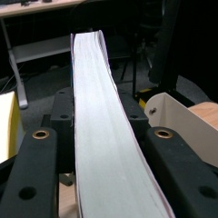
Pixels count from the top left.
- Camera-to-white-paged book near <104, 136> range?
a. 0.04 meters b. 0.02 meters c. 0.08 meters
- c.
- Give me the range from the camera to the pale metal bookend near <194, 132>.
a. 0.37 meters b. 0.66 meters c. 1.19 meters d. 0.21 meters
- d.
- Is the spot at <111, 168> in front of the spot at <23, 13>, as seen from the camera?
a. Yes b. No
- a.
